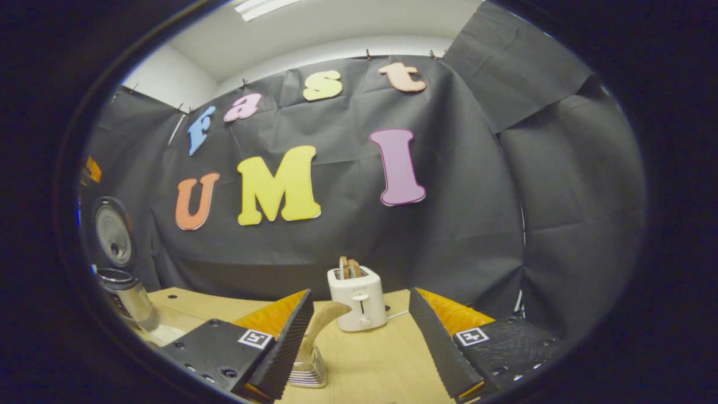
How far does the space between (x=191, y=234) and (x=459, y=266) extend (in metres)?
1.138

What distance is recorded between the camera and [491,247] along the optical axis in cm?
54.0

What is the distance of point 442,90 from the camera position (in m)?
0.687

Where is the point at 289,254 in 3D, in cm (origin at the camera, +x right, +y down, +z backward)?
(-24.0, 20.1, -62.8)

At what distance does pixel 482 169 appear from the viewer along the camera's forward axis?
59.2 centimetres

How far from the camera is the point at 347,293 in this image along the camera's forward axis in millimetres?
376

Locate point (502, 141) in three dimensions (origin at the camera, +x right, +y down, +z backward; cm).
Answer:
(53.5, -27.6, -55.7)

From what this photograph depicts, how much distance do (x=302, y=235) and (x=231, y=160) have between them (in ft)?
1.723

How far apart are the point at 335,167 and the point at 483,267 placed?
650mm

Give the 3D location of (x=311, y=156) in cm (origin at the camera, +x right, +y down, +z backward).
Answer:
(-17.5, -19.8, -70.1)

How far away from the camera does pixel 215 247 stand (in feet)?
2.094

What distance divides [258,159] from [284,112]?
0.289 meters

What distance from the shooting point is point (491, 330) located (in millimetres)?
55

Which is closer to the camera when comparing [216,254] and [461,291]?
[461,291]

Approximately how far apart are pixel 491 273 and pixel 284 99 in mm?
1203

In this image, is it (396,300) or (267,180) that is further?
(267,180)

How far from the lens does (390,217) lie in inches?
24.91

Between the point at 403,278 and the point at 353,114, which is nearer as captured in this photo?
the point at 403,278

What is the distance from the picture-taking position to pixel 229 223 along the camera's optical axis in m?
0.663

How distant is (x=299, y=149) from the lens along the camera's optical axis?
2.339ft

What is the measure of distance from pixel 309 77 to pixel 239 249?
100.9 centimetres
